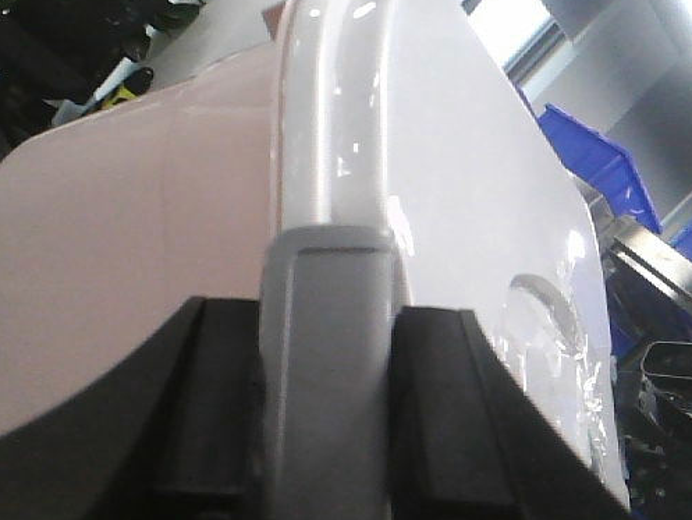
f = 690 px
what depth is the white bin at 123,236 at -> 20.8 centimeters.
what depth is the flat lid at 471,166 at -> 20.3 centimeters.
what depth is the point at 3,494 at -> 6.3 centimeters.
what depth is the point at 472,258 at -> 19.4 centimeters.
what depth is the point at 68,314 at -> 22.5 centimeters.
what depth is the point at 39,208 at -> 24.6 centimeters.
